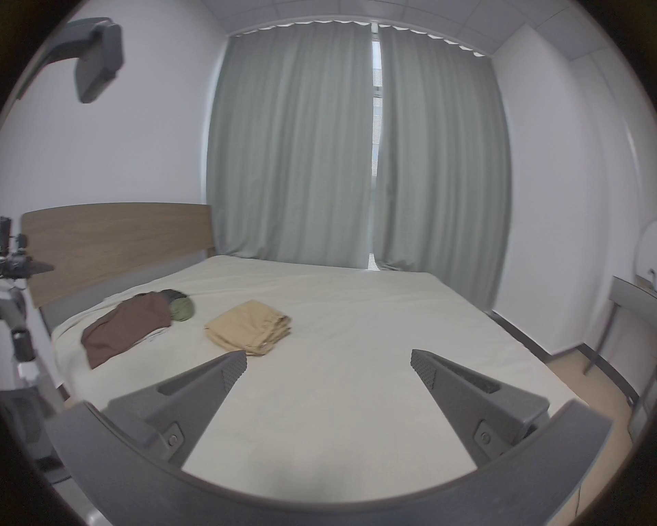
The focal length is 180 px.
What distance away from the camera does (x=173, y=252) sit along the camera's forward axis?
104.3 centimetres

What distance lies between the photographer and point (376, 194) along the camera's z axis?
1.307 meters

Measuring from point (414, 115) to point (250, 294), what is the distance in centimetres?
175.2

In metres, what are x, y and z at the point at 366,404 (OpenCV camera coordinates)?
(0.086, 0.308, 0.323)

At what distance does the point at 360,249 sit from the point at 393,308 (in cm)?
73.2

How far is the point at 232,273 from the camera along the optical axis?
109.5cm

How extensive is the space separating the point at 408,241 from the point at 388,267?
0.269 m

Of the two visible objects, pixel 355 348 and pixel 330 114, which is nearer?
pixel 355 348

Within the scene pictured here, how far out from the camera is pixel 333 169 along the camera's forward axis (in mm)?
1292

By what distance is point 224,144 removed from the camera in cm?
127.1

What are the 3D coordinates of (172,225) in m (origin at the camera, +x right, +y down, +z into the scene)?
(-1.122, -0.279, 1.021)

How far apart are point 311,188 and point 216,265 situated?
3.146ft

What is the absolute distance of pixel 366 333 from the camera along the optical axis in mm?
594

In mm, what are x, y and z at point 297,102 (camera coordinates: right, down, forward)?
(-245, -1337, 1140)

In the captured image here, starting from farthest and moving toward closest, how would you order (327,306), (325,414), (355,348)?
(327,306), (355,348), (325,414)

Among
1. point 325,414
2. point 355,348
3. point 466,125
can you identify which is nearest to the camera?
point 325,414

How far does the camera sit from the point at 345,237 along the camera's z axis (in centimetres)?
143.8

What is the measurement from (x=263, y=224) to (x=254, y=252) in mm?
267

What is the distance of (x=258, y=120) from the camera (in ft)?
3.978

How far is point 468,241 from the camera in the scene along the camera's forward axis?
1.288m

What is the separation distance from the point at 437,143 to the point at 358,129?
65.8 centimetres

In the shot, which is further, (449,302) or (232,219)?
(232,219)
